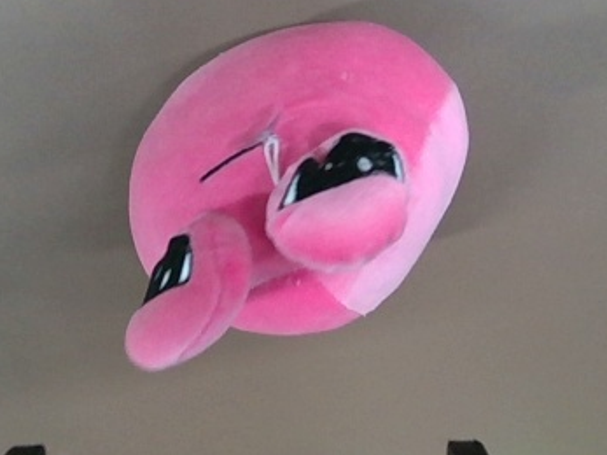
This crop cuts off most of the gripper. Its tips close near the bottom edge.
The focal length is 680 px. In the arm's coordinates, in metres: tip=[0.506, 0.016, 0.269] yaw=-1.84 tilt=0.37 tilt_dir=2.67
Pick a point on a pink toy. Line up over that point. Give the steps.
Pink toy: pixel (296, 174)
Going straight down, the gripper lands at: (281, 254)
Error right in the image ≈ 0.004 m
Error up in the image ≈ 0.022 m
Image right, in the arm's axes = (cos(yaw), sin(yaw)) = (cos(-1.84), sin(-1.84)) = (-0.266, -0.964)
Image up, in the arm's axes = (-sin(yaw), cos(yaw)) = (0.964, -0.266)
Move = error right × image right + error up × image up = 0.004 × (-0.266, -0.964) + 0.022 × (0.964, -0.266) = (0.020, -0.010) m
New position = tip + move = (0.506, 0.016) + (0.020, -0.010) = (0.526, 0.006) m
Distance to move = √(0.020² + (-0.010)²) = 0.022 m
Lined up already (within 0.02 m)? 0.022 ≥ 0.02, so no
